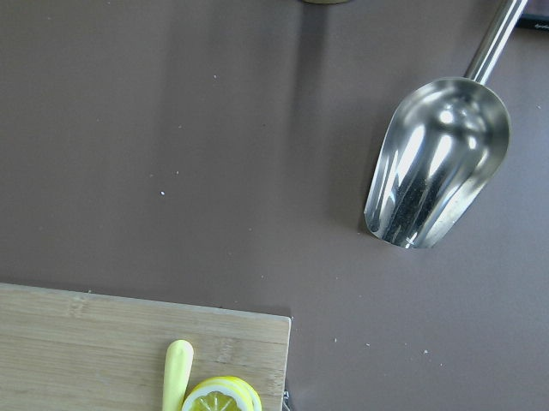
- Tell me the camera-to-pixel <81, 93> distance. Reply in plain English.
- Roughly 37.0 centimeters.
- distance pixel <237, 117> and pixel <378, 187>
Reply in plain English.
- About 14.3 centimeters apart.
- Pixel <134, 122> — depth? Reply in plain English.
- I'd estimate 36.8 centimeters.
